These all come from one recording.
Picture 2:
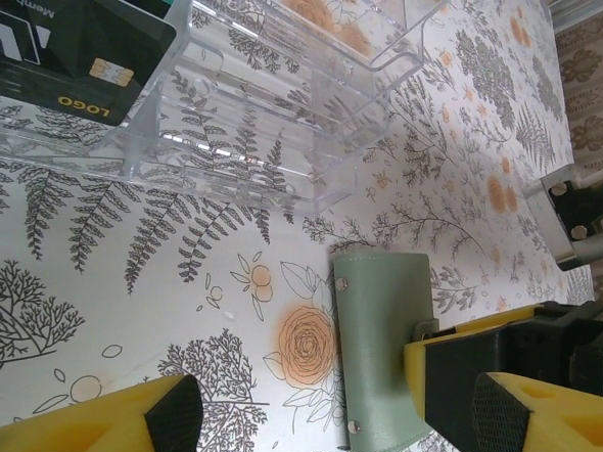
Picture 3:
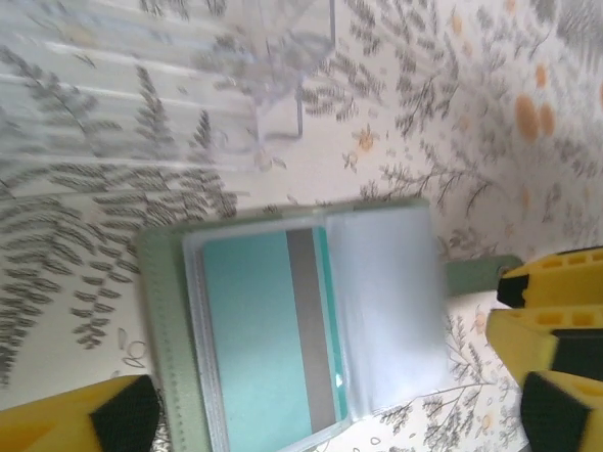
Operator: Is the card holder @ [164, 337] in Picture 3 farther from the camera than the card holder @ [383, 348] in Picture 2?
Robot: No.
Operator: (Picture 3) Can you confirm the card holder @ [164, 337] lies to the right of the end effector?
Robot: No.
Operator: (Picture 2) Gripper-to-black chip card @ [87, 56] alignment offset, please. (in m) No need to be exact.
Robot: 0.07 to the left; 0.07 up
